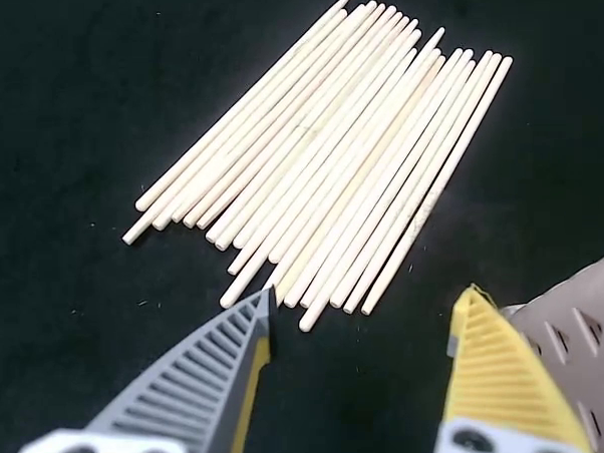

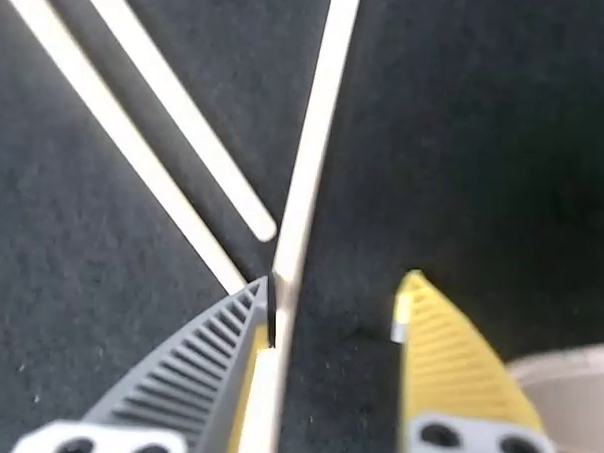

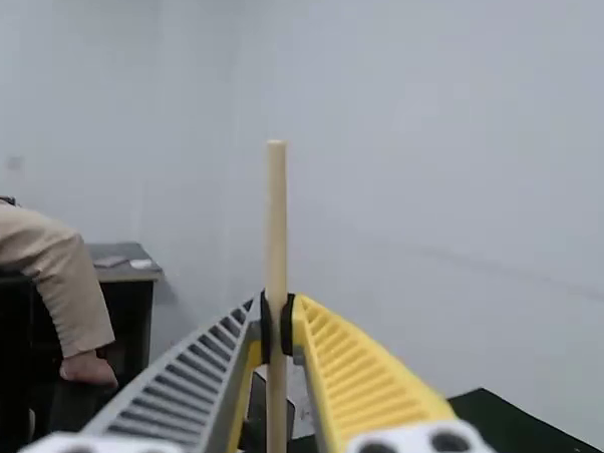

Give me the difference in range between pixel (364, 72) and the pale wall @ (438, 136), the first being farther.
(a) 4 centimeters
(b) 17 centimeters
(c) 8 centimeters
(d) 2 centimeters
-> b
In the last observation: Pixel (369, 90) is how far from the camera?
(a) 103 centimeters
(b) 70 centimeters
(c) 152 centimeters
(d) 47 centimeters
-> a
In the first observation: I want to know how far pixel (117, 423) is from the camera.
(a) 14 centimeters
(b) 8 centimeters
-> b
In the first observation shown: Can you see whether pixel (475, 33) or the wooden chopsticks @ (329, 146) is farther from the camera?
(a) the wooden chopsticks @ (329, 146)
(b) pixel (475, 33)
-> b
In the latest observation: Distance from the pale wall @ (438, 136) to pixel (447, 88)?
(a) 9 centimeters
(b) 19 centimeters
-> a
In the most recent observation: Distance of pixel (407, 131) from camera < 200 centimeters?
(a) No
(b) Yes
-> b
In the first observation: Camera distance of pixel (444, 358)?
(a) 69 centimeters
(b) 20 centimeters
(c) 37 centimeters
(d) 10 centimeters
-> b
